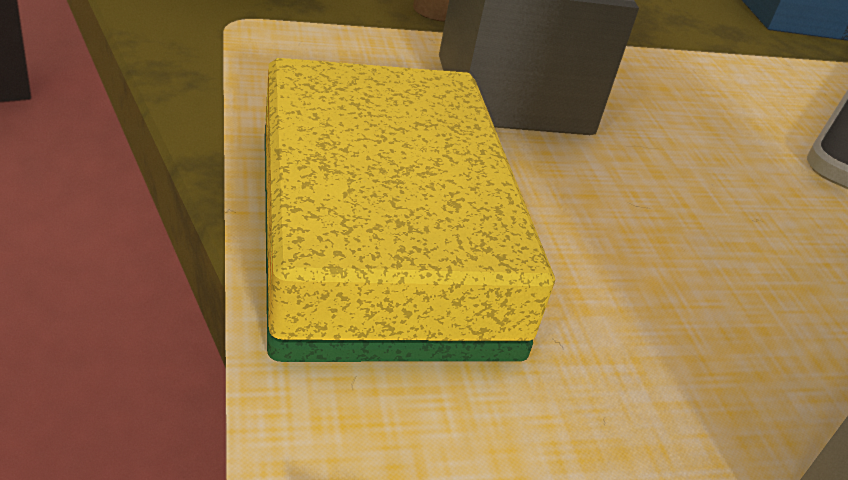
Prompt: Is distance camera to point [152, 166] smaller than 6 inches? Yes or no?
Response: no

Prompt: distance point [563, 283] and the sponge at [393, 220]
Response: ~2.3 inches

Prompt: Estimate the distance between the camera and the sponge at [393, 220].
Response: ~7.3 inches

